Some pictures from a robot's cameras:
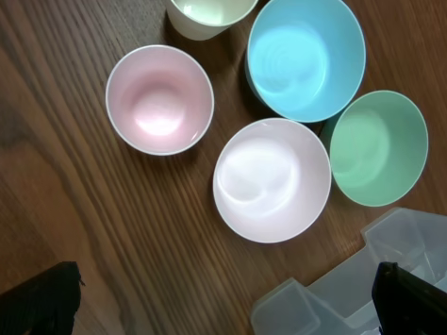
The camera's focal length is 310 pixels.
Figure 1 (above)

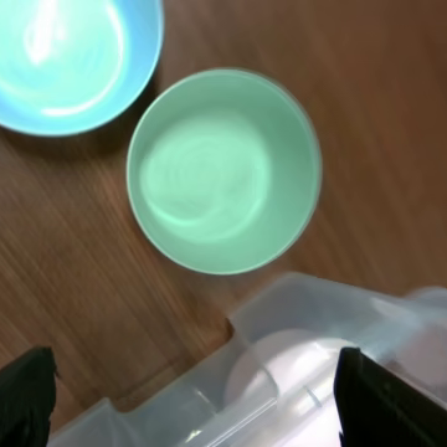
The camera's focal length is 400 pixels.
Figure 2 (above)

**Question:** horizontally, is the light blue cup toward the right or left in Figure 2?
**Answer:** left

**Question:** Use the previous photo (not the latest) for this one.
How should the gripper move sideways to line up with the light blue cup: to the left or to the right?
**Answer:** right

